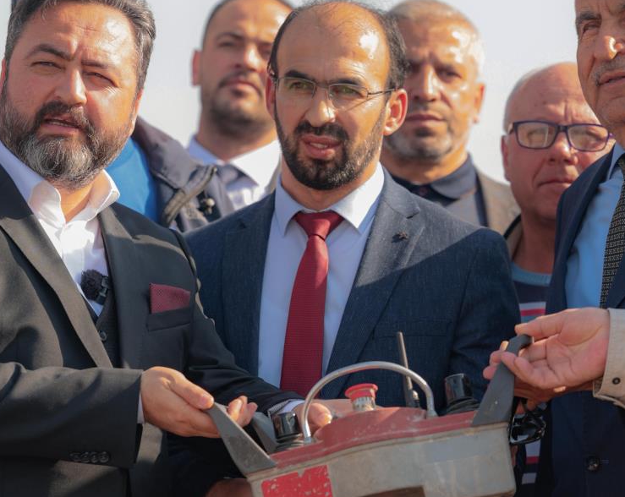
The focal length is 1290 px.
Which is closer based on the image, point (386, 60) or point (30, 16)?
point (30, 16)

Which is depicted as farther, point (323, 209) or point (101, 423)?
point (323, 209)

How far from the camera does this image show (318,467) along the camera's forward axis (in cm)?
360

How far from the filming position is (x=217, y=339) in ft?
15.7

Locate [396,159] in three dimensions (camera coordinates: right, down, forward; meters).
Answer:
(0.47, -0.50, 7.29)

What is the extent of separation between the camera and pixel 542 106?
6.45m

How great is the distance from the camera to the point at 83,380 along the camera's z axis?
397 cm

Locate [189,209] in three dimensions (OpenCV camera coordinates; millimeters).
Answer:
(-614, -196, 6393)

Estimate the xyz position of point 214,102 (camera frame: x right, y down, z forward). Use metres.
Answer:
(-0.62, -0.92, 8.10)

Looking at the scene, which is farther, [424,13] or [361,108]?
[424,13]

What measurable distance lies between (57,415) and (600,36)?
2.58m

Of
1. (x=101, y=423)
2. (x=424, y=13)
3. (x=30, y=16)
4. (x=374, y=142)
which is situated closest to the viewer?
(x=101, y=423)

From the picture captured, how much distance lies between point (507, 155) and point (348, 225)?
1457 millimetres

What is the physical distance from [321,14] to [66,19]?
1.38 metres

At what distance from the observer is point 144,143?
6.60 m

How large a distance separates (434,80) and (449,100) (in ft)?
0.48

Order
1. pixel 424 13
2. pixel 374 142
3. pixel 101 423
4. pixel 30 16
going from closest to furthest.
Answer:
pixel 101 423
pixel 30 16
pixel 374 142
pixel 424 13

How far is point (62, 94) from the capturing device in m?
4.55

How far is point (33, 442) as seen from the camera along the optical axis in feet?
12.8

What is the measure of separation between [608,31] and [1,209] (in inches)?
95.4

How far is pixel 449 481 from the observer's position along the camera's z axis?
351 cm

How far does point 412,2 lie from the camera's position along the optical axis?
25.2 ft

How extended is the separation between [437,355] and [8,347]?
5.48ft
